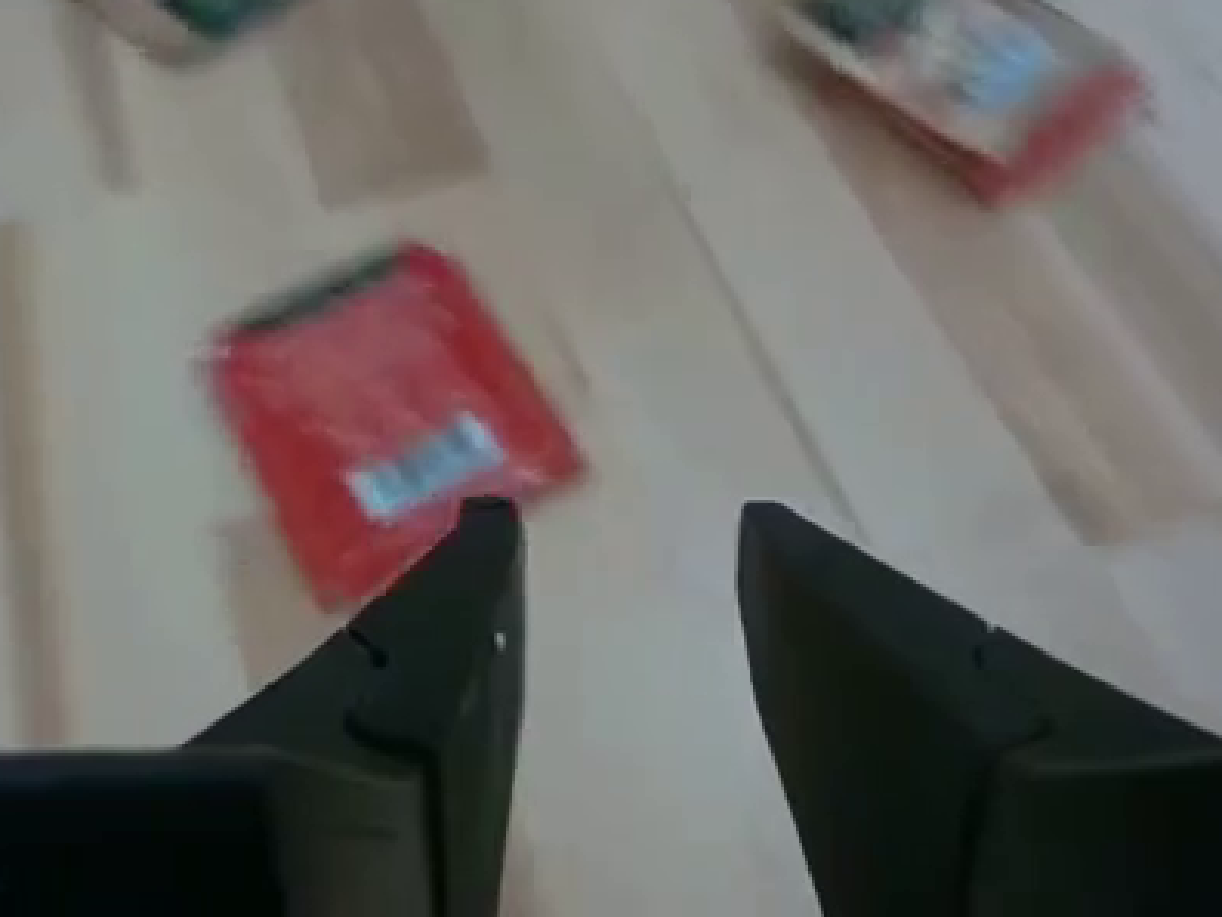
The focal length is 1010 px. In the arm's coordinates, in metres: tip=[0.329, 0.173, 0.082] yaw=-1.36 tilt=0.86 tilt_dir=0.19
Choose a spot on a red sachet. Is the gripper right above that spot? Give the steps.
Red sachet: at (387, 424)
Where the gripper would land: (580, 703)
Offset right in the picture ≈ -0.041 m
Offset up in the picture ≈ 0.060 m
Picture right, in the arm's axes = (cos(yaw), sin(yaw)) = (cos(-1.36), sin(-1.36)) = (0.209, -0.978)
Picture up, in the arm's axes = (-sin(yaw), cos(yaw)) = (0.978, 0.209)
Move = offset right × picture right + offset up × picture up = -0.041 × (0.209, -0.978) + 0.060 × (0.978, 0.209) = (0.050, 0.053) m
New position = tip + move = (0.329, 0.173) + (0.050, 0.053) = (0.379, 0.226) m
Distance to move = √(0.050² + 0.053²) = 0.073 m
Lined up (within 0.02 m)? 0.073 ≥ 0.02, so no
